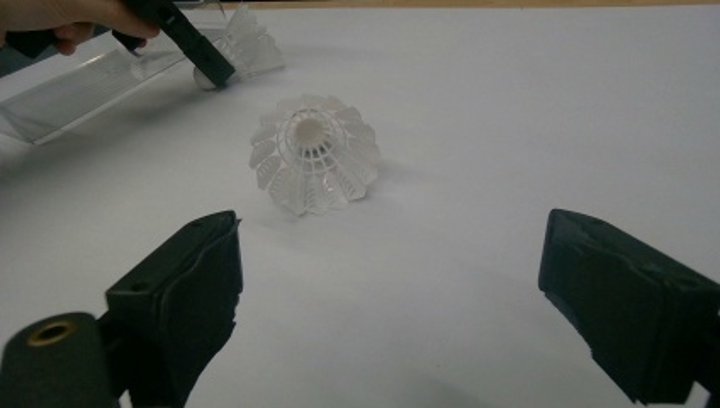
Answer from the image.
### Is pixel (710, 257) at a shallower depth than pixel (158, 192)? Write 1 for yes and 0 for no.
1

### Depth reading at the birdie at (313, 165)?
Its depth is about 19.3 centimetres.

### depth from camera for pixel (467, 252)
16.7 centimetres or so.

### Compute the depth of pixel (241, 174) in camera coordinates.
About 23.9 centimetres.

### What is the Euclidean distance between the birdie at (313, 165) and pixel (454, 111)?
11.6 centimetres

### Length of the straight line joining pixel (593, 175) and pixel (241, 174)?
Around 20.3 centimetres, point to point.

